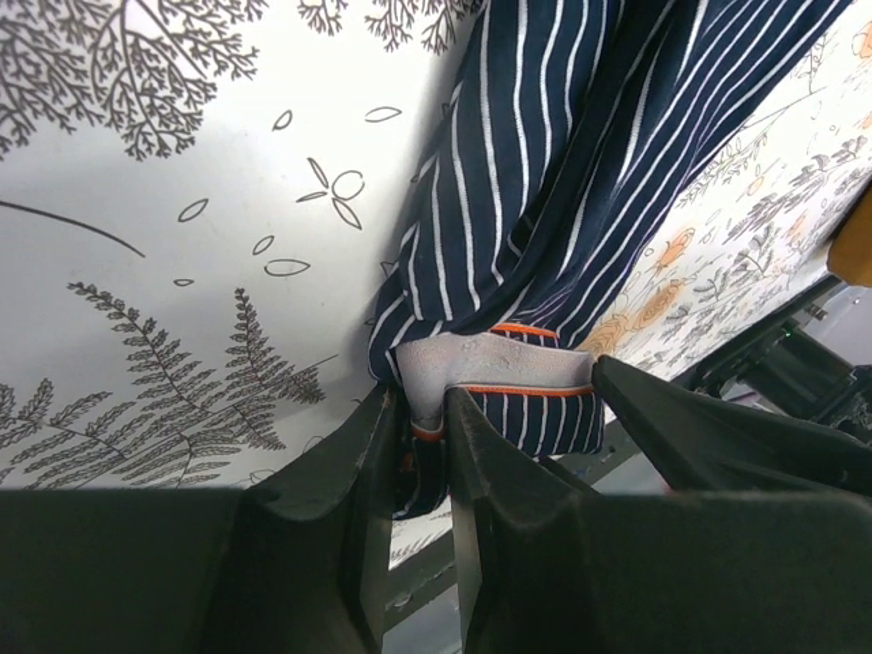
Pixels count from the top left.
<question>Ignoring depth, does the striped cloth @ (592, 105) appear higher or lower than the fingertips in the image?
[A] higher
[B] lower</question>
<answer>[A]</answer>
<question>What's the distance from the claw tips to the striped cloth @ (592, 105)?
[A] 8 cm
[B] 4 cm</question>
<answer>[A]</answer>
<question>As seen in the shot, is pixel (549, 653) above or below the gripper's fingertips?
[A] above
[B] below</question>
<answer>[B]</answer>
